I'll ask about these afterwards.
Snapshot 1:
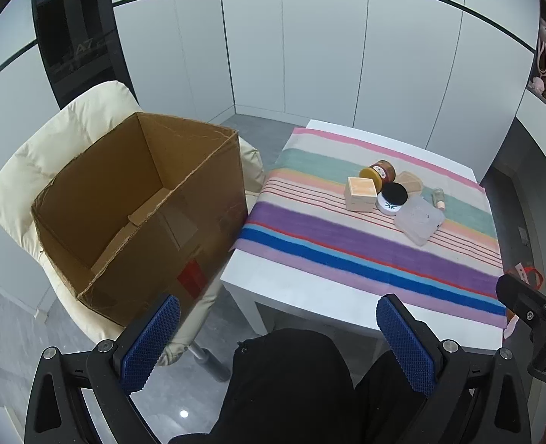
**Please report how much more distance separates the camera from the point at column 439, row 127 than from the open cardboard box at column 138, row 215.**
Approx. 19.4 inches

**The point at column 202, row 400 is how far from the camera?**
Approx. 22.6 inches

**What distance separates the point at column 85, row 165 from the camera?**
Approx. 12.9 inches

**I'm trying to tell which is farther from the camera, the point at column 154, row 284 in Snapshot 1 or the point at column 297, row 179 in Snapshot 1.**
The point at column 297, row 179 in Snapshot 1

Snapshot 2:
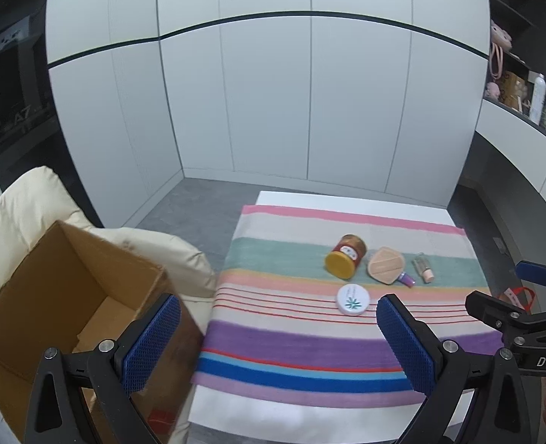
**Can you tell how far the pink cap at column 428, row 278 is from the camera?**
Approx. 14.4 inches

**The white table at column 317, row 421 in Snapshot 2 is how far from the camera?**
Approx. 8.7 inches

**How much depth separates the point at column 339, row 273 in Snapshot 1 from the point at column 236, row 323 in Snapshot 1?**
Approx. 15.4 inches

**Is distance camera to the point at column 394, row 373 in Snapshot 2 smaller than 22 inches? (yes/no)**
Yes

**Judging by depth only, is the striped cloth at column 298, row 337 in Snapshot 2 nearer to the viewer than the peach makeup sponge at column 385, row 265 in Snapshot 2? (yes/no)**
Yes

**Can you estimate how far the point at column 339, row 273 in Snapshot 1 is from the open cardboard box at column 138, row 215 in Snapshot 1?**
Approx. 17.8 inches

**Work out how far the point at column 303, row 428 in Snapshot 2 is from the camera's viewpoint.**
Approx. 8.5 inches

